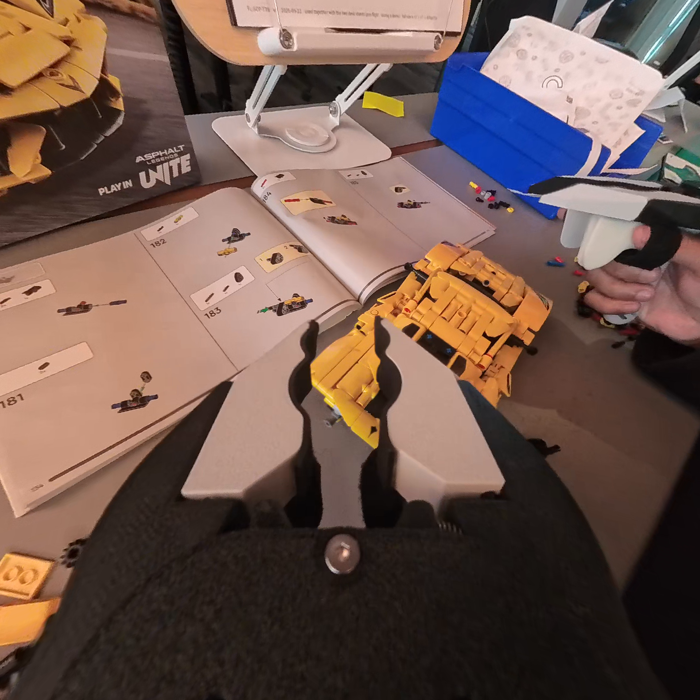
> Looking at this photo, what's the depth of the spot at pixel (27,408)? Tell me briefly.
The spot at pixel (27,408) sits about 18.7cm away.
> I want to know how far the spot at pixel (618,22) is from the camera. Tell me briefly.
The depth is 430.9cm.
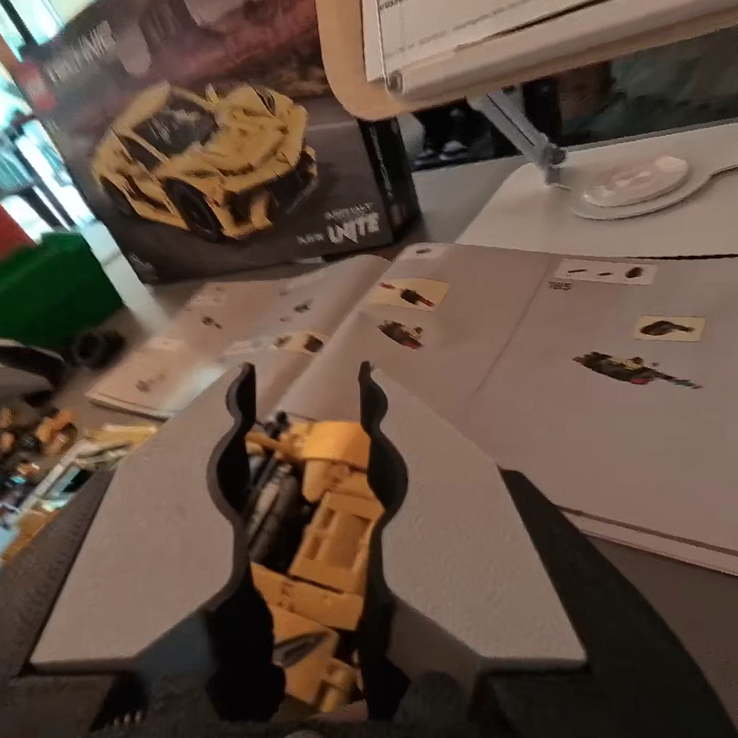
> Looking at this photo, what's the depth of the spot at pixel (658,178)? Tell me briefly.
The spot at pixel (658,178) sits about 37.9cm away.
> I want to know how far the spot at pixel (574,411) is from the camera. Tell me briefly.
The depth is 25.6cm.
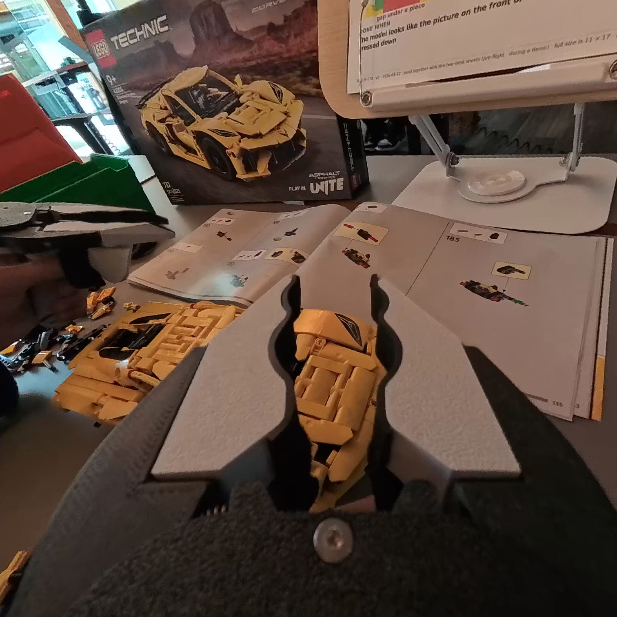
> Looking at this photo, what's the depth of the spot at pixel (146,469)? Tell me briefly.
The spot at pixel (146,469) sits about 6.6cm away.
> I want to know how far the spot at pixel (188,398) is from the camera. Tell me briefly.
The depth is 8.1cm.
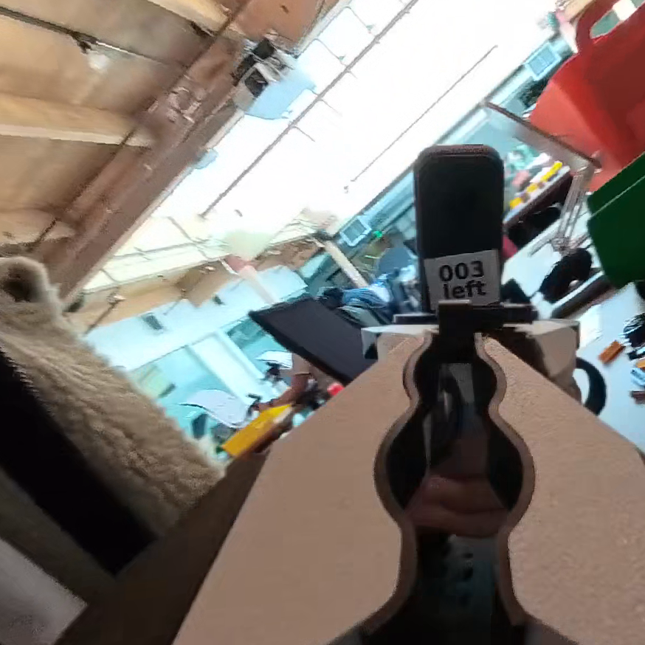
> Looking at this photo, what's the depth of the spot at pixel (569,405)? Tell me briefly.
The spot at pixel (569,405) sits about 9.8cm away.
> I want to know how far the spot at pixel (97,372) is from the camera. Tell me briefly.
The depth is 33.3cm.
